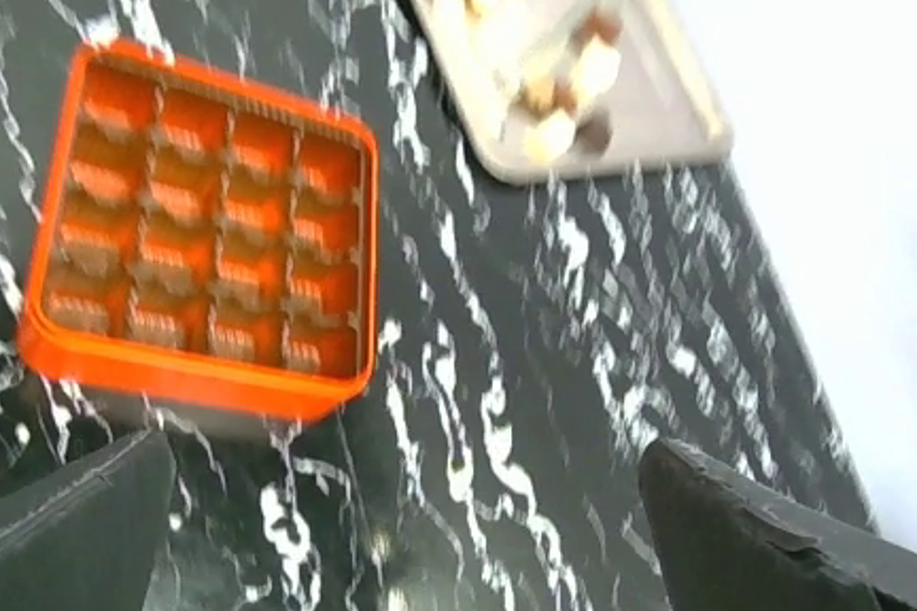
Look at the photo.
how wide would u say the orange box is
Report lengths in inches.
7.3 inches
Which one's nearer, the orange box or the tray near 661,111?
the orange box
